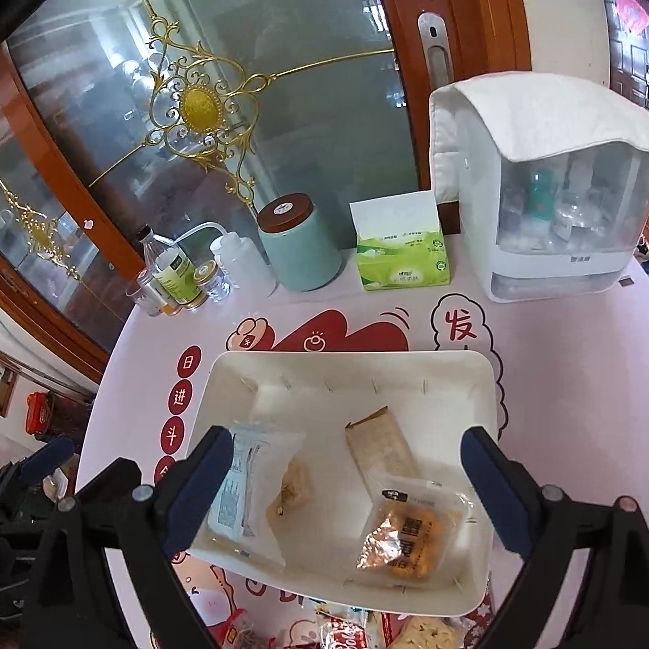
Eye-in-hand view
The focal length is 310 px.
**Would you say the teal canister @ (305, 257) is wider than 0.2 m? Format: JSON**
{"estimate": false}

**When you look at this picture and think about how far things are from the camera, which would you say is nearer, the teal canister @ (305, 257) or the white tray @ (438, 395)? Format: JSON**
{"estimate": "white tray"}

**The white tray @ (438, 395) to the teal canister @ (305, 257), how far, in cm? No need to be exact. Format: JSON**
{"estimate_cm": 27}

